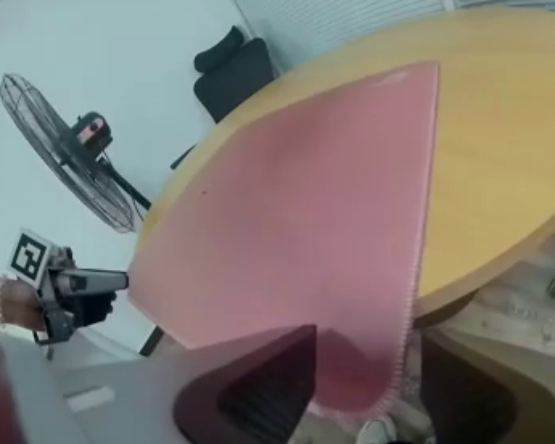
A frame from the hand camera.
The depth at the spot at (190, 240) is 298 millimeters.
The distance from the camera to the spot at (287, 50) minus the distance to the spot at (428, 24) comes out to 769 millimeters.
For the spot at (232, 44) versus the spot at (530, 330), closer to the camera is the spot at (530, 330).
